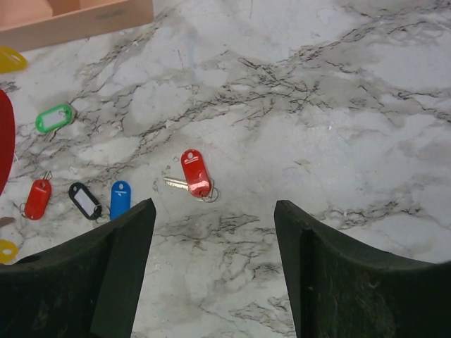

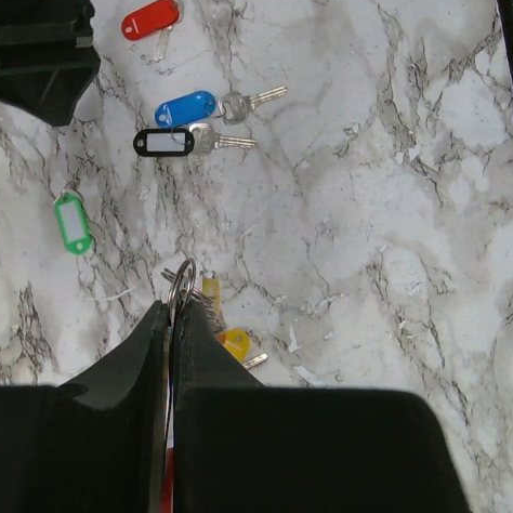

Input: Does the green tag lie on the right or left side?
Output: left
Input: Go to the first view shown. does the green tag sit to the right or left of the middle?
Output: left
